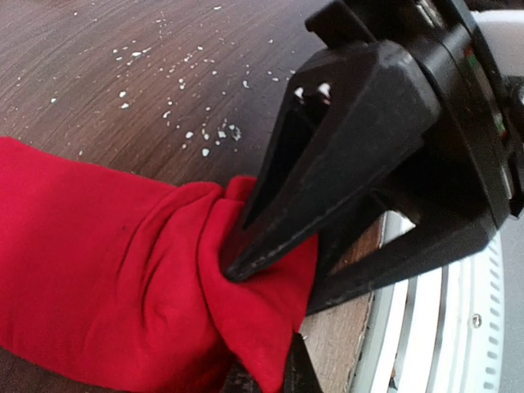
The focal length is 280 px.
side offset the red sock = Left: 0.055 m.
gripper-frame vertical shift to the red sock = Up: 0.021 m.
